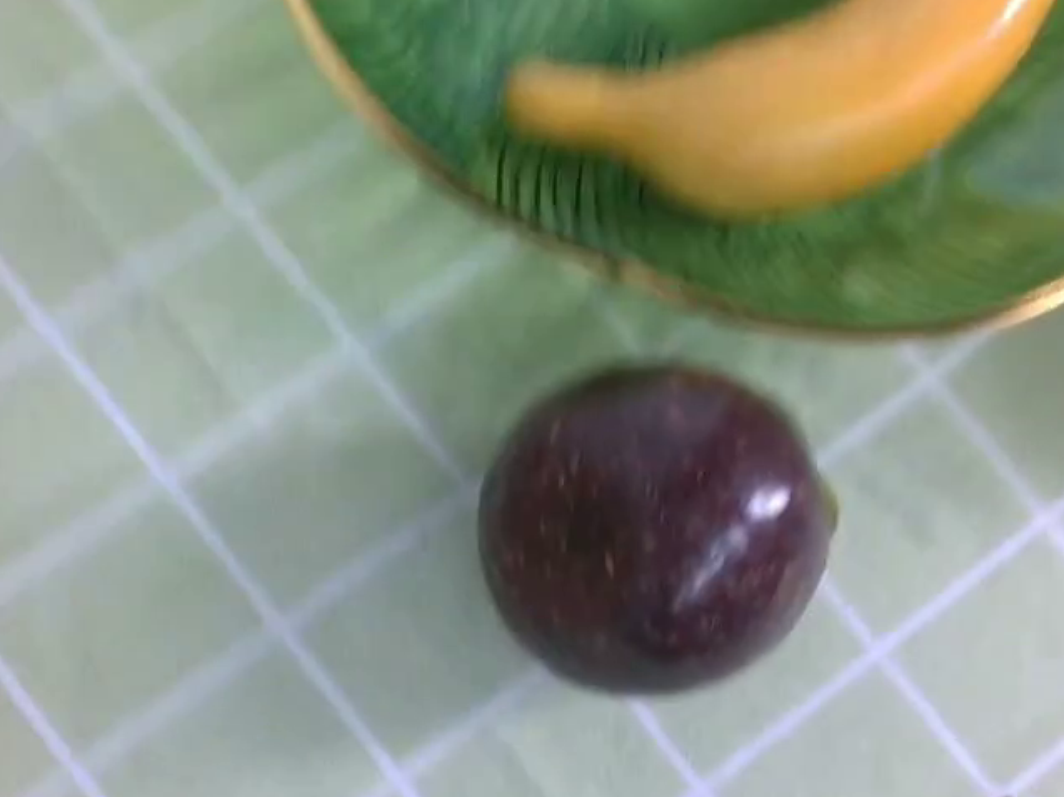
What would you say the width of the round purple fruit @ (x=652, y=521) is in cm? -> Approx. 6.1cm
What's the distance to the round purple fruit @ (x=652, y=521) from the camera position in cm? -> Approx. 25.5cm
